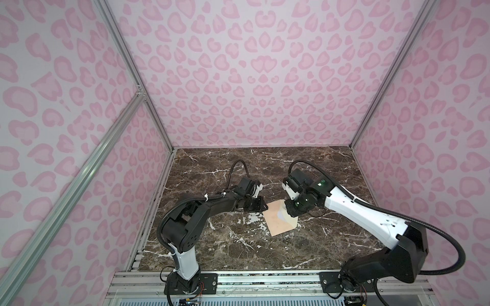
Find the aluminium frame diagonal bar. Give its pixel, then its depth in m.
(132, 106), 0.854 m
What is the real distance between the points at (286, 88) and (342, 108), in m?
0.343
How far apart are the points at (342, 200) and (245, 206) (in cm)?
40.7
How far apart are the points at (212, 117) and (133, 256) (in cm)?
79.2
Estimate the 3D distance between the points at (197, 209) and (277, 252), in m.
0.491
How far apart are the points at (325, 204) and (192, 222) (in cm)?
36.9
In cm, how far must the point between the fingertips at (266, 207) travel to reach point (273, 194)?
11.4
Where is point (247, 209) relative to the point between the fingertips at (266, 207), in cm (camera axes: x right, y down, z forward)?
-8.7, -1.9, -10.4
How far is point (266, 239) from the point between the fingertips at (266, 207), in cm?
14.2
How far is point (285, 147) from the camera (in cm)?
124.3
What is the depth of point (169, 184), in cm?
106.1
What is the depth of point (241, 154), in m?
1.197
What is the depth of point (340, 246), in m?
0.841
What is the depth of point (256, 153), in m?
1.206
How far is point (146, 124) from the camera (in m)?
1.015
